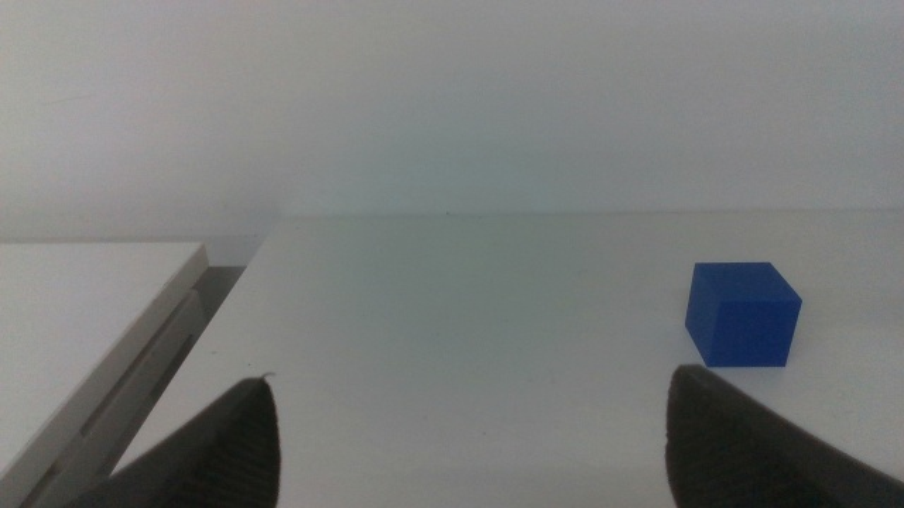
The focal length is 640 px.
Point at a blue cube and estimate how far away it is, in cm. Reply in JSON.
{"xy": [745, 302], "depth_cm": 38.9}
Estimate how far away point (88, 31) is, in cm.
57.7
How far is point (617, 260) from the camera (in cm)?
55.1
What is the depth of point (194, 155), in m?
0.63
